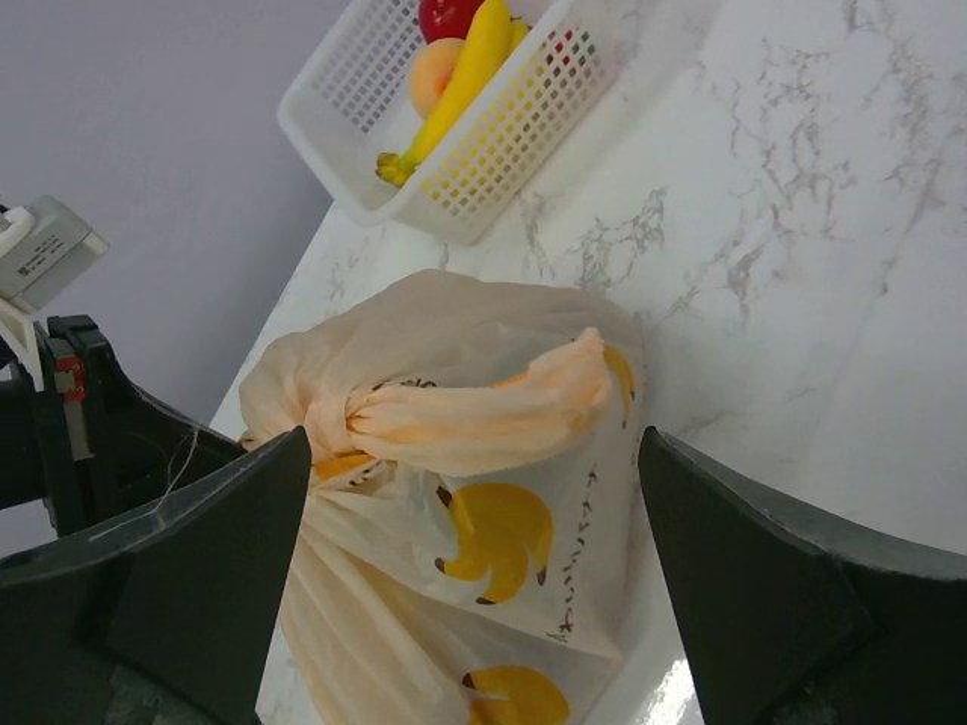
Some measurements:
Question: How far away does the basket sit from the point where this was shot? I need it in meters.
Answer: Close to 0.672m.

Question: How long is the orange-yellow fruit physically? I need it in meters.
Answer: Roughly 0.063m at its longest.

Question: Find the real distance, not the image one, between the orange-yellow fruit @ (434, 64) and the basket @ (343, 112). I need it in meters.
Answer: Around 0.206m, point to point.

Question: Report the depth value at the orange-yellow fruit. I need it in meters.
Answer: It's about 0.505m away.

